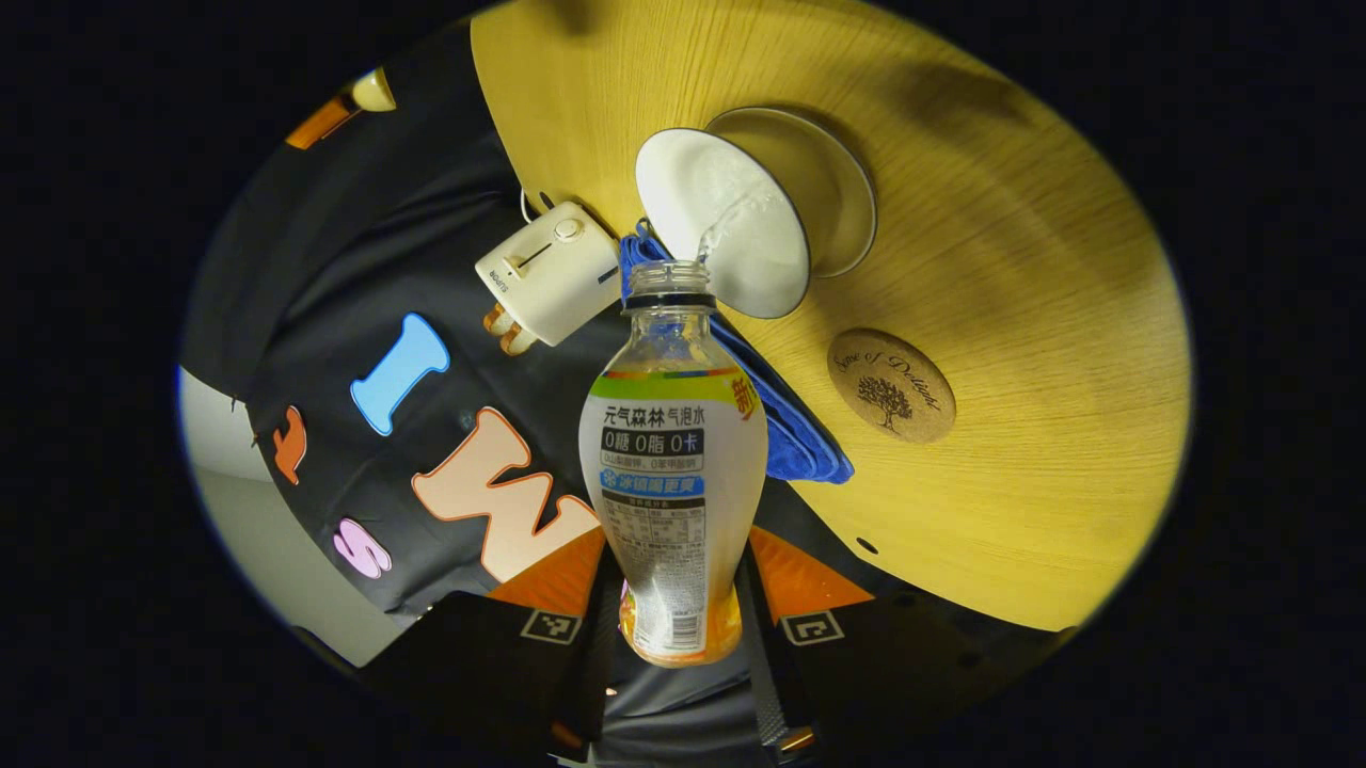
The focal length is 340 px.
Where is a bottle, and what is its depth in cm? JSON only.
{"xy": [676, 422], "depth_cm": 8.0}
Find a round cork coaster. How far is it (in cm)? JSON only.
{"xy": [889, 380], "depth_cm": 17.4}
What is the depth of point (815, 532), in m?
0.647
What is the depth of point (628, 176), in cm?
23.2
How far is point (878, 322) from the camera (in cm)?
15.3
